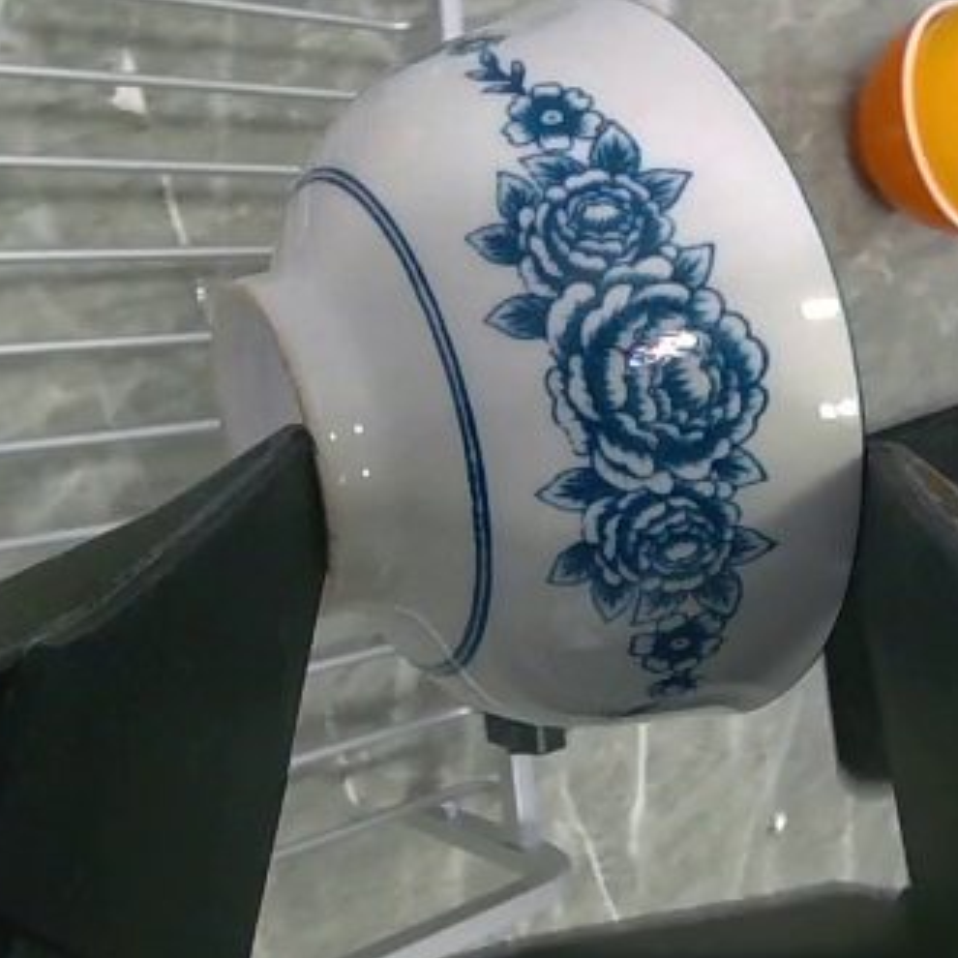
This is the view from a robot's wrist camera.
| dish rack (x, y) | (71, 152) |
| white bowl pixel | (590, 291) |
